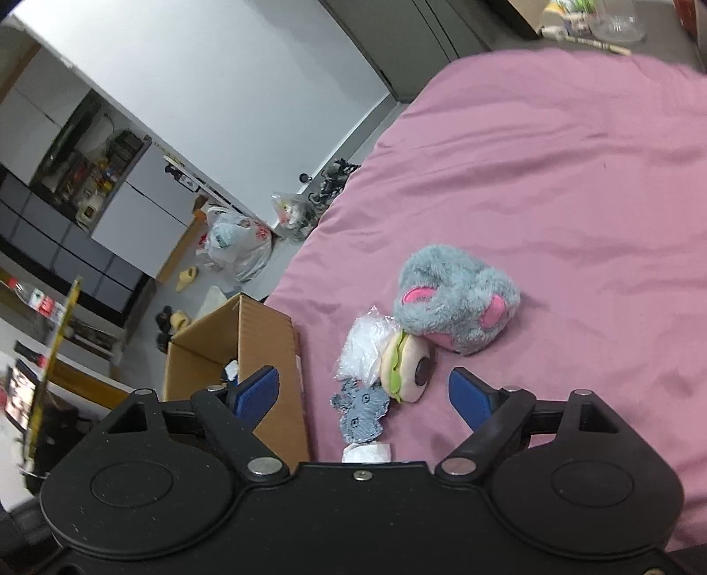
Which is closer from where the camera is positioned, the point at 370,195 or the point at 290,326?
the point at 290,326

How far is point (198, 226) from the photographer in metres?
2.177

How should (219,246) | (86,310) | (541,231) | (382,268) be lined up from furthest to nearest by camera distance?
(86,310), (219,246), (382,268), (541,231)

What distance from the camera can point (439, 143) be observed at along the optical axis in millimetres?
384

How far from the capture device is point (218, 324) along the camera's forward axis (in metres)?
0.362

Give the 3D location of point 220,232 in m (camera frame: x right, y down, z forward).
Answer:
(-0.573, -0.241, 1.235)

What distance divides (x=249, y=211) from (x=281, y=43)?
743 mm

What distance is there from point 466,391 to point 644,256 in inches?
8.11

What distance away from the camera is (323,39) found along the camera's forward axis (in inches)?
44.39

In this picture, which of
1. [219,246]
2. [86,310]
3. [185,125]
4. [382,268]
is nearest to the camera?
[382,268]

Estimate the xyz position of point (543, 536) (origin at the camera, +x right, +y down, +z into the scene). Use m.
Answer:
(0.028, 0.038, 0.035)

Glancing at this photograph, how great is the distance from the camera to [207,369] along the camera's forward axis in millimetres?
409

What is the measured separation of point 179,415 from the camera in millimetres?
77

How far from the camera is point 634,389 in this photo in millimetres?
154

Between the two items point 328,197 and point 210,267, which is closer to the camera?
point 328,197

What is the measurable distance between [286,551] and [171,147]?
1.320 meters

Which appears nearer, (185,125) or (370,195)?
(370,195)

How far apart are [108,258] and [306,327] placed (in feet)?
9.289

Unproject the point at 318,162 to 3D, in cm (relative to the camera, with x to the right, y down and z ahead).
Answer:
(-19.6, -57.2, 138.1)

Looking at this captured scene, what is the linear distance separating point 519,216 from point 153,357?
2.151m

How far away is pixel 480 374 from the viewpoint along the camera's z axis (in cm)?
23.8

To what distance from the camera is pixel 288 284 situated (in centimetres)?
43.9

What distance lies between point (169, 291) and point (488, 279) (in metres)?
2.333
